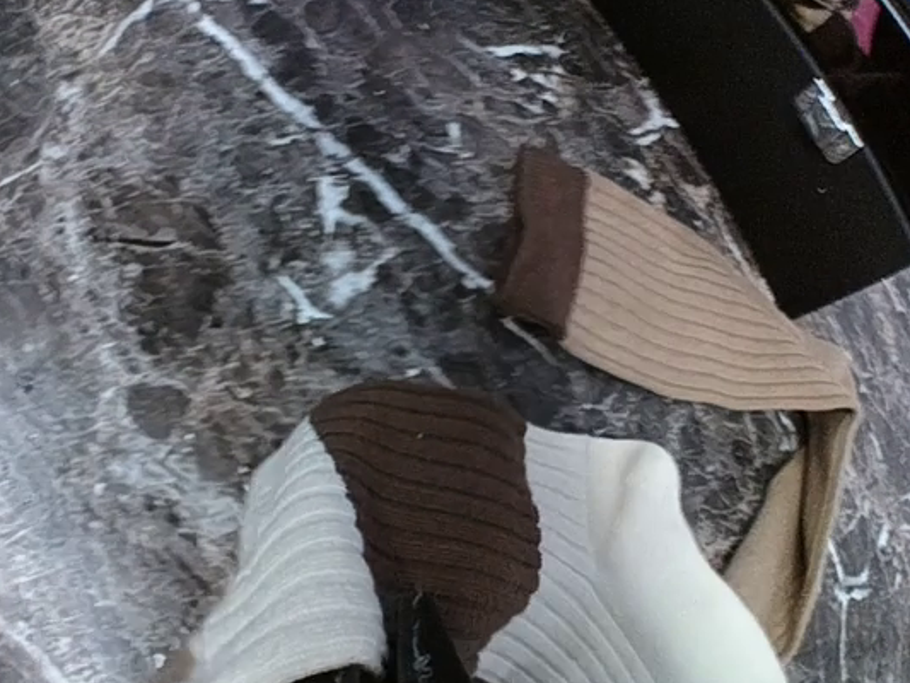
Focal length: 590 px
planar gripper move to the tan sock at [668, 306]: Right by 104 mm; up by 9 mm
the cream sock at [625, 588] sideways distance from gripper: Right by 68 mm
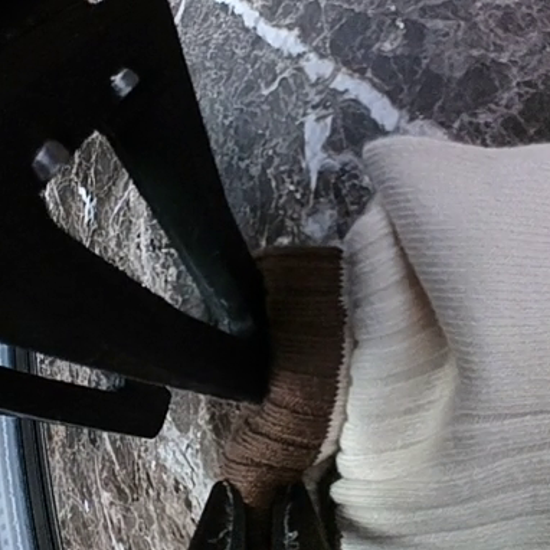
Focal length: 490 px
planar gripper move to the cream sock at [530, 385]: Right by 39 mm; up by 44 mm
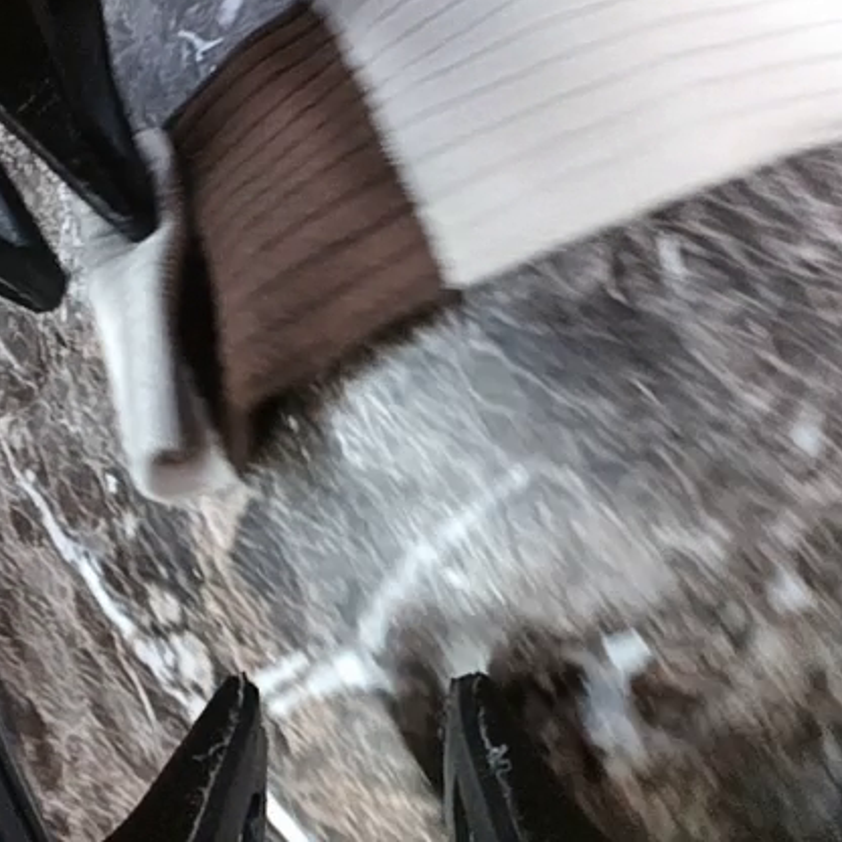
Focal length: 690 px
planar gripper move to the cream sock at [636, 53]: Right by 44 mm; up by 89 mm
